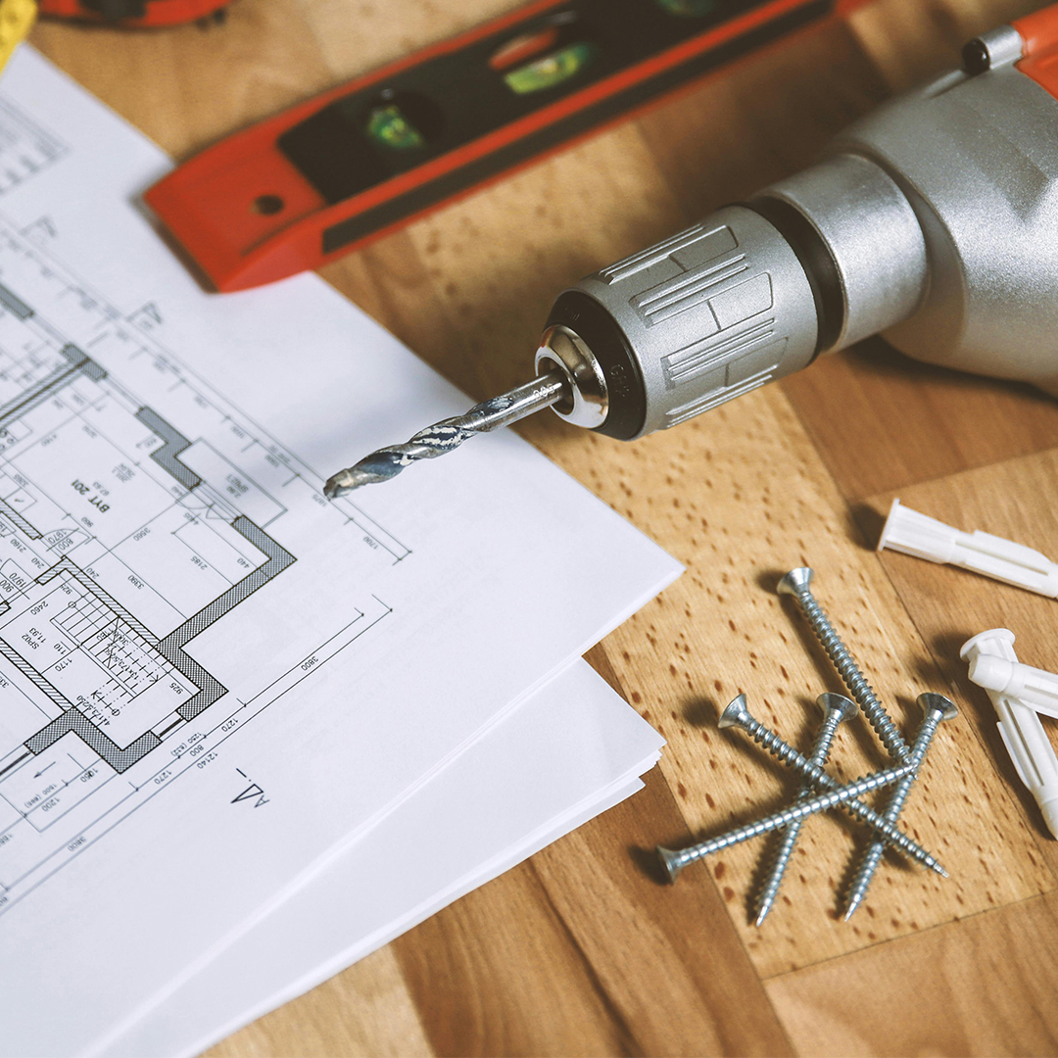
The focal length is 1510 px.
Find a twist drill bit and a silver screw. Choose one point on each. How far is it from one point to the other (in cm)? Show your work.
Twist drill bit: pixel (451, 433), depth: about 30.4 cm
Silver screw: pixel (780, 819), depth: about 29.4 cm
Difference across the image: about 10.0 cm
Depth difference = 30.4 - 29.4 = 1.0 cm
Straight-line distance = sqrt(difference across the image^2 + depth difference^2) = sqrt(10.0^2 + 1.0^2) = 10.0 cm
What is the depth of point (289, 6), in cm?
39.8
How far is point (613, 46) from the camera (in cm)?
37.0
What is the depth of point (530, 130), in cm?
36.3
